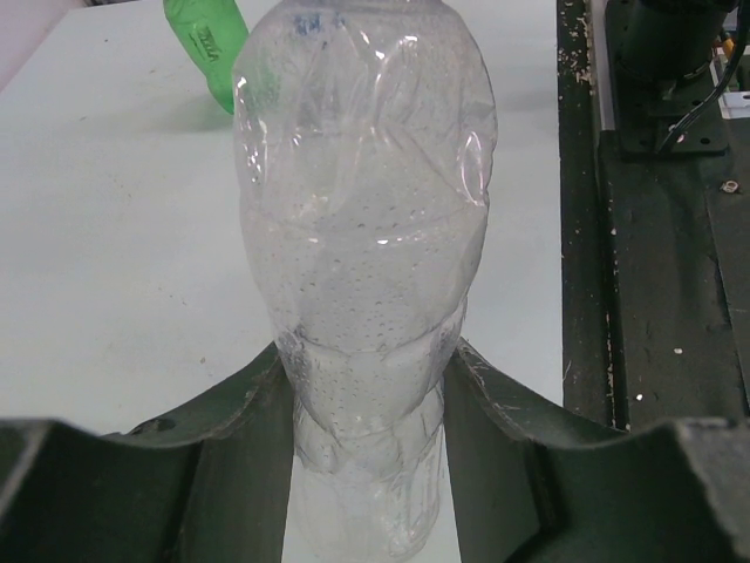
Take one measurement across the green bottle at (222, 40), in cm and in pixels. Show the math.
Physical size ≈ 5.7 cm
Edge pixels: (192, 59), (245, 27)
Apparent size = √((245 − 192)² + (59 − 27)²) = 62 px
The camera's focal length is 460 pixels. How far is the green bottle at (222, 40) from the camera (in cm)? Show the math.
Depth = focal length × physical size ÷ apparent size = 460 × 5.7 ÷ 62 = 42.3 cm
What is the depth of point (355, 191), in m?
0.086
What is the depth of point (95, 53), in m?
0.613
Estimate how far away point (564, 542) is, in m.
0.059
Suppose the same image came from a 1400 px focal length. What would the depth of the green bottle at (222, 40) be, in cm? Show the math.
Depth = focal length × physical size ÷ apparent size = 1400 × 5.7 ÷ 62 = 128.7 cm
